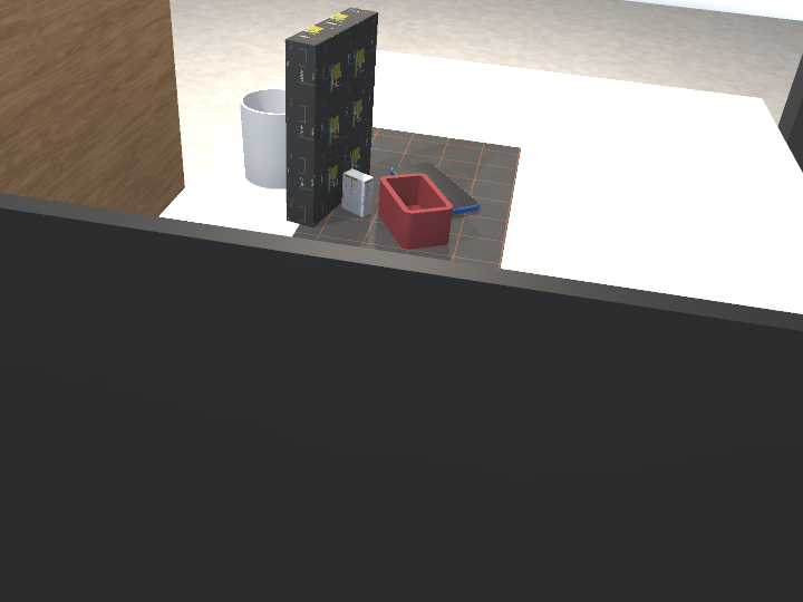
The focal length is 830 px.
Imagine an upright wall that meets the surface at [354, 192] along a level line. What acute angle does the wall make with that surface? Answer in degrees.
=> 0
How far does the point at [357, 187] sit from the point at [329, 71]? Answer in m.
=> 0.157
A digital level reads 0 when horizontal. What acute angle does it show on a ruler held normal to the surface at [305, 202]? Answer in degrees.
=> 0
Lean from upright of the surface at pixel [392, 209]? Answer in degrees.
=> 0
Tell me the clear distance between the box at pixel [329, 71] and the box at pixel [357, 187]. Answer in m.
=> 0.007
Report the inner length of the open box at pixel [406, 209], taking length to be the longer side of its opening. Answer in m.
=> 0.089
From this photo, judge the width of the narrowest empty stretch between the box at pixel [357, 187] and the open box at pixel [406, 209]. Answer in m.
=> 0.009
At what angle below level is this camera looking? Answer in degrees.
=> 34
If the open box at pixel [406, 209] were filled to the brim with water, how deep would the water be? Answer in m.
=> 0.043
